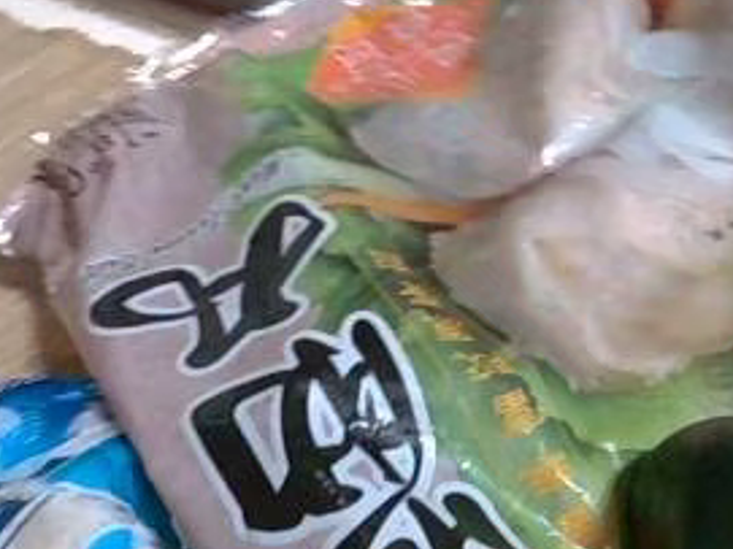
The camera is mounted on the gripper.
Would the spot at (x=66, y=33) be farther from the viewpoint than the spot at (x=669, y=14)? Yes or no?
Yes
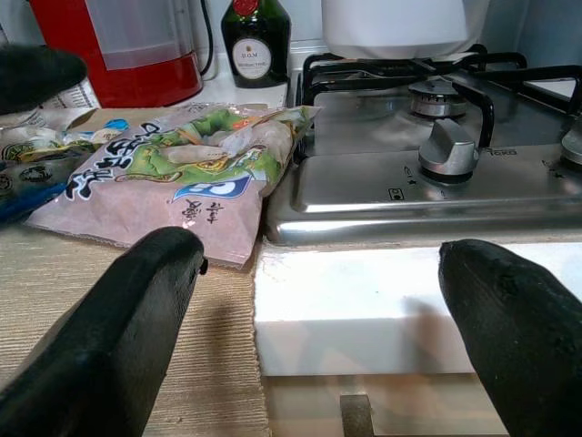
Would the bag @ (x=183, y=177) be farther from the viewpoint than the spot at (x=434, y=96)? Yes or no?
No
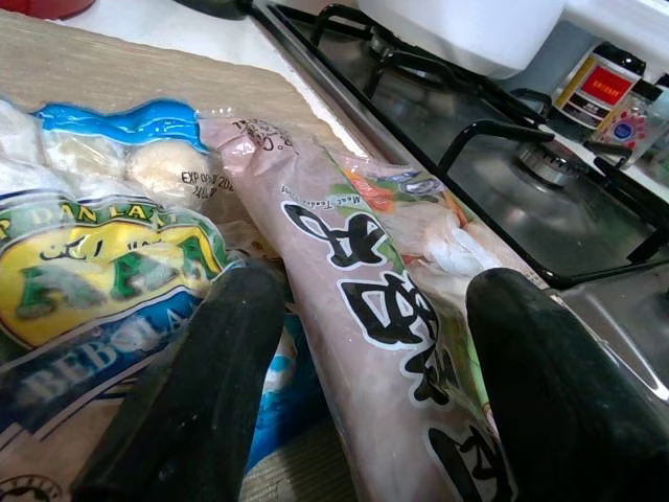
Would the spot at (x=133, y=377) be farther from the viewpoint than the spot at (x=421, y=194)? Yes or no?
No
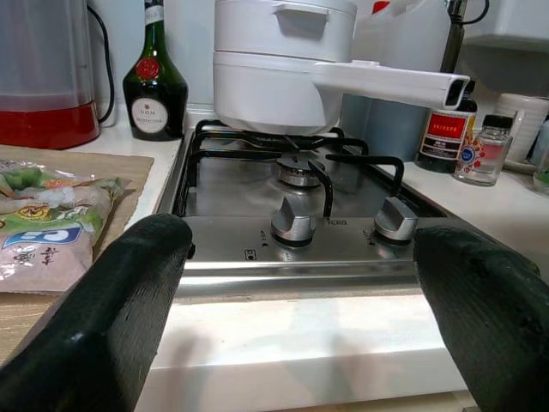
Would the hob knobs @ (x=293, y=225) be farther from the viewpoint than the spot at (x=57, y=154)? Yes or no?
No
